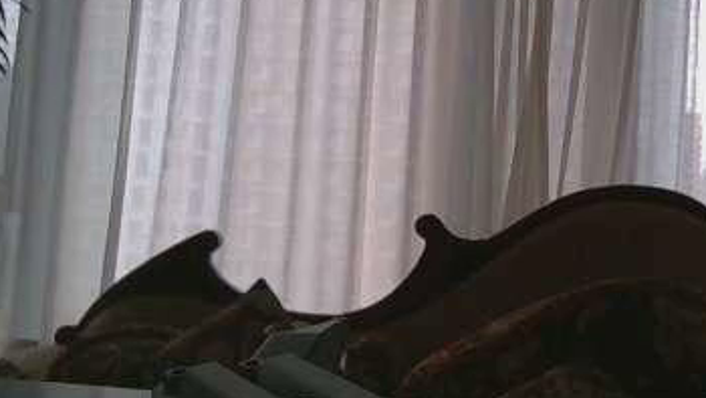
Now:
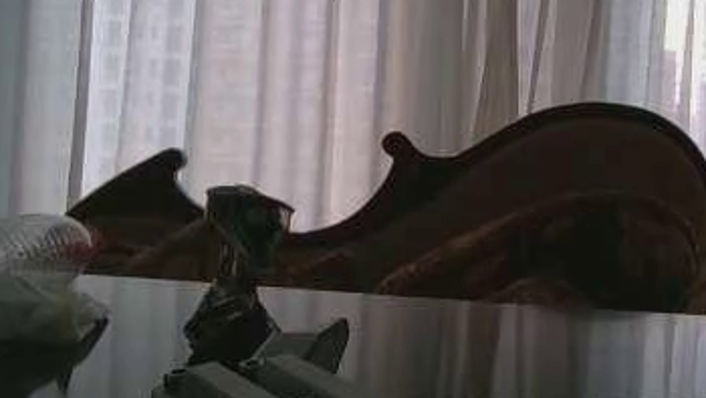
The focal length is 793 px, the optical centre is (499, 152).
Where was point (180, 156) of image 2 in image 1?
[216, 235]
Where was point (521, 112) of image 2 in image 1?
[552, 192]
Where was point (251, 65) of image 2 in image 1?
[285, 143]
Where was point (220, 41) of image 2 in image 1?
[256, 120]
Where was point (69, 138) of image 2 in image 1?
[106, 214]
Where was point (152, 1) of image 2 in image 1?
[191, 80]
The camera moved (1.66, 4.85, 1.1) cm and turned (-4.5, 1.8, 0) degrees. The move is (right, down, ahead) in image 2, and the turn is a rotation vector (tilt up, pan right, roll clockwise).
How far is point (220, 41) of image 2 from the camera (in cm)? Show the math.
In image 1: (256, 120)
Lens distortion: small
Corrected for the turn = (256, 120) rotated by (4.5, -1.8, 0) degrees = (227, 57)
Disparity in y = 57 − 41 = 16 px
Pixels from centre = 57 − 152 = -95 px
Depth = (focal length × move down − pixels from centre × move ahead) ÷ disparity = (793 × 4.85 − (-95) × 1.1) ÷ 16 = (3846.05 − (-104.5)) ÷ 16 = 3950.55 ÷ 16 = 246.9 cm
